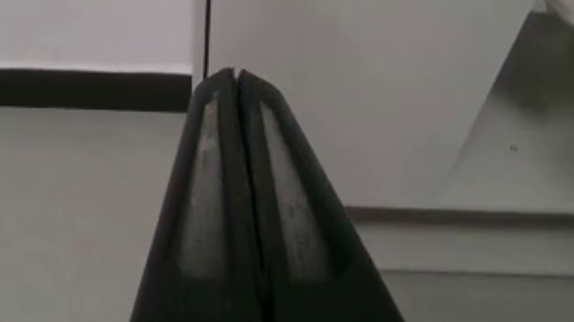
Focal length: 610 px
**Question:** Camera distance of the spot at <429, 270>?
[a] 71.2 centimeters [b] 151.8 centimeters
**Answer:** a

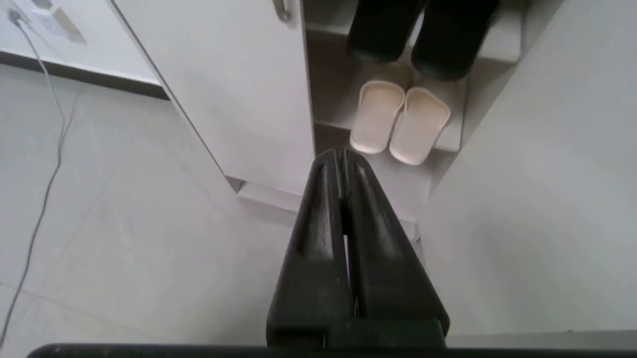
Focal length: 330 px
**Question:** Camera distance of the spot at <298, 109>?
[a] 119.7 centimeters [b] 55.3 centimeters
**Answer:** b

